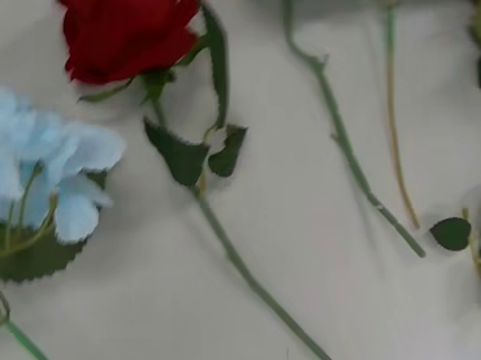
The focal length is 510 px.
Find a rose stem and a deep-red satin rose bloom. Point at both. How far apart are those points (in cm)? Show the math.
Rose stem: at (319, 68), depth: about 38.0 cm
Deep-red satin rose bloom: at (115, 16), depth: about 26.6 cm
Difference across the image: about 12.4 cm
Depth difference = 38.0 - 26.6 = 11.4 cm
Total distance = sqrt(difference across the image^2 + depth difference^2) = sqrt(12.4^2 + 11.4^2) = 16.8 cm
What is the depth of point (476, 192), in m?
0.442
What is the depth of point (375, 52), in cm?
40.0
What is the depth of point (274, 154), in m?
0.367
